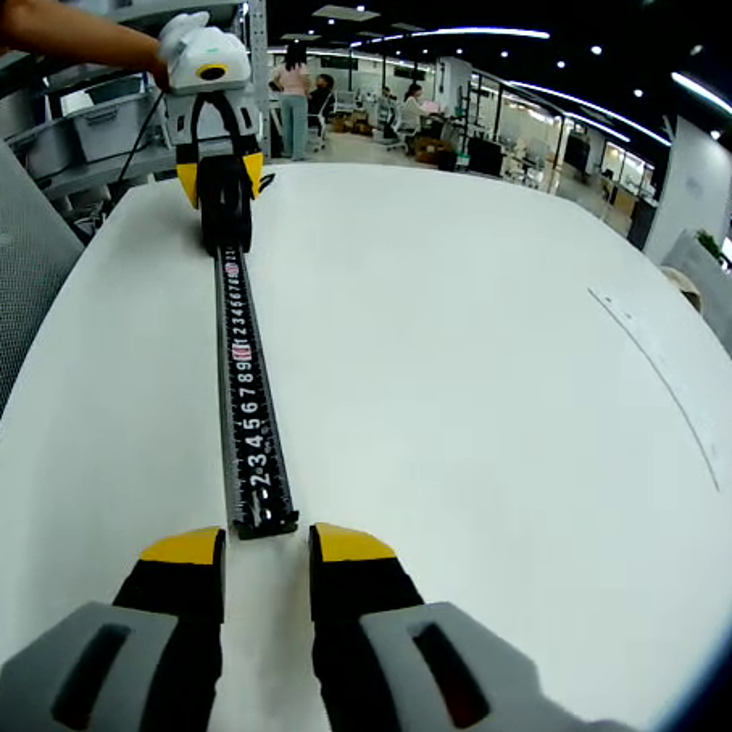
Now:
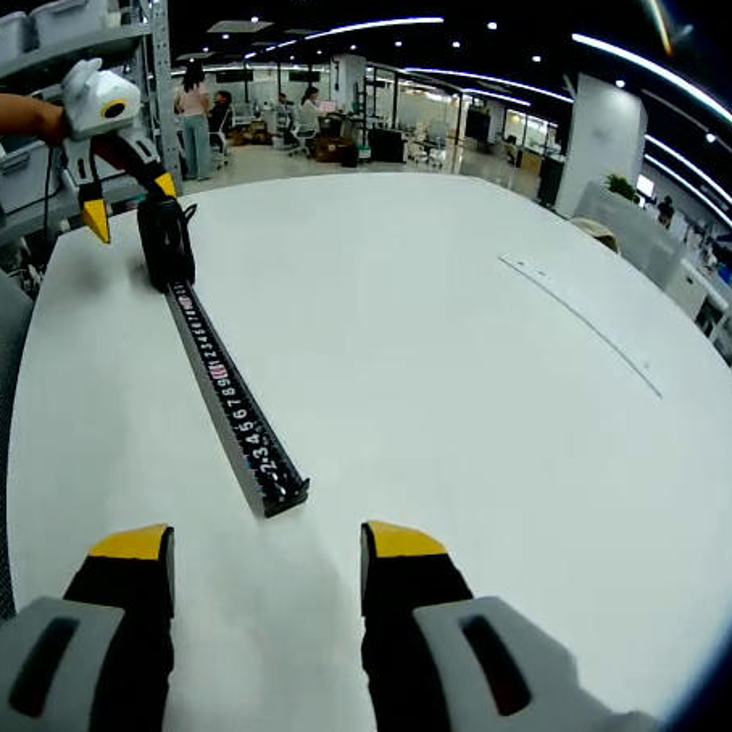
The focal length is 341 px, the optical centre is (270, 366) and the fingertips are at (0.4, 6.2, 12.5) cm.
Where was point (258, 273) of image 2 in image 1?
[323, 253]
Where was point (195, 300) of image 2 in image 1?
[243, 269]
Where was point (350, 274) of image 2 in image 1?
[425, 273]
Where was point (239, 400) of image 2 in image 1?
[254, 391]
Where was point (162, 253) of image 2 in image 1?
[216, 213]
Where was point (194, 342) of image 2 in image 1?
[225, 315]
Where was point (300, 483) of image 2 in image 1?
[289, 512]
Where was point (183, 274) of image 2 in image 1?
[237, 240]
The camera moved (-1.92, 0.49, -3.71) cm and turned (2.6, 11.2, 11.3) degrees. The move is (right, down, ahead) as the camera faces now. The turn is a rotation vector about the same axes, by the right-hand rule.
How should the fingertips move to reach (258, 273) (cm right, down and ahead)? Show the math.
Match in image 1: (323, 253)
Lens distortion: small
With the camera's turn undone = (323, 253) rotated by (-2.6, -11.2, -11.3) degrees = (235, 269)
Parallax in x = 235 − 258 = -23 px
Pixels from centre = 235 − 270 = -35 px
Depth = (focal length × move right − pixels from centre × move ahead) / parallax = (341 × (-1.92) − (-35) × (-3.71)) / (-23) = (-654.72 − 129.85) / (-23) = -784.57 / (-23) = 34.1 cm
Right of the camera ≈ -1.2 cm
Down from the camera ≈ -9.6 cm
From the fingertips = (right, down, depth) − fingertips = (-1.2, -9.6, 34.1) − (0.4, 6.2, 12.5) = (-1.6, -15.8, 21.6) cm
Between the fingers? no
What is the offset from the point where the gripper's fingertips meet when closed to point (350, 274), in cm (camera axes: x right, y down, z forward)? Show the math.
Match in image 1: (425, 273)
Lens distortion: too large to triangulate
Depth ≈ 33.2 cm
Right of the camera ≈ 8.2 cm
Down from the camera ≈ -9.4 cm
From the fingertips = (right, down, depth) − fingertips = (8.2, -9.4, 33.2) − (0.4, 6.2, 12.5) = (7.8, -15.6, 20.7) cm
Between the fingers? no
